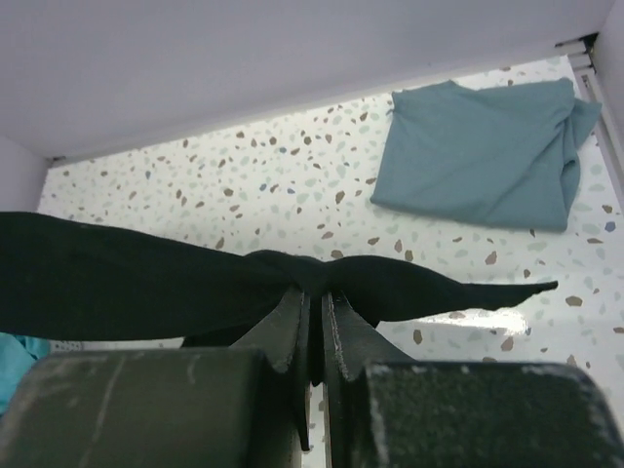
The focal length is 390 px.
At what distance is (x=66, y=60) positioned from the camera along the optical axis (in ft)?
2.131

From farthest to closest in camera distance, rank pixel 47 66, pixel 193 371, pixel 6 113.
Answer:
pixel 6 113 > pixel 47 66 > pixel 193 371

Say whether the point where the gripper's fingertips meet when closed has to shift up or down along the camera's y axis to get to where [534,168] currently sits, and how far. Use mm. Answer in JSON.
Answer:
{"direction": "up", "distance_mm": 120}

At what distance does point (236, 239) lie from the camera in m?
0.682

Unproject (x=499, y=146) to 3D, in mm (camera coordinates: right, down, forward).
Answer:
(269, -139, 569)

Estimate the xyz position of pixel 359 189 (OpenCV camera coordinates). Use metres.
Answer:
(0.066, -0.085, 0.646)

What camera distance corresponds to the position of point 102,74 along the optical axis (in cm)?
68.2

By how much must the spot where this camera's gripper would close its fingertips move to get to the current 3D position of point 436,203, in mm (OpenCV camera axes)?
(173, -72, 417)

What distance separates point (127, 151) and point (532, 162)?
79.6 centimetres

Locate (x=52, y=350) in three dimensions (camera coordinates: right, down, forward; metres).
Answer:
(-0.430, 0.177, 0.609)

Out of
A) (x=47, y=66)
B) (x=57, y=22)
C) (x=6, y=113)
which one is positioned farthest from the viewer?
(x=6, y=113)

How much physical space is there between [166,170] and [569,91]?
725mm

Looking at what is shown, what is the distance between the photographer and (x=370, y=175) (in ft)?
2.134

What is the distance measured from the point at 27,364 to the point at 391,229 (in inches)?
23.67

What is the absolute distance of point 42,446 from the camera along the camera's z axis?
0.029m

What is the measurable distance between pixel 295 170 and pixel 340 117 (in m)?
0.130

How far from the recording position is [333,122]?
709 mm

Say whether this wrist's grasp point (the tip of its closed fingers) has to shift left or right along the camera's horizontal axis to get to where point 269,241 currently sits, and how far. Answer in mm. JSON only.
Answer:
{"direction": "left", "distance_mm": 85}

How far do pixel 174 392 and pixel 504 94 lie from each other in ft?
2.221

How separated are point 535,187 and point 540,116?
0.382 feet

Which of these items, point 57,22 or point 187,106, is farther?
point 187,106

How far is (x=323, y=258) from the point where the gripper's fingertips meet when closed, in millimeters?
472

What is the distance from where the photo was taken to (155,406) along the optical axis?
0.101 ft

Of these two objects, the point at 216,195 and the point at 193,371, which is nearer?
the point at 193,371

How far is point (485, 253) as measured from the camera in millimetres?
552

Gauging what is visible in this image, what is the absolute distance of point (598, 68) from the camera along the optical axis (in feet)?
2.049
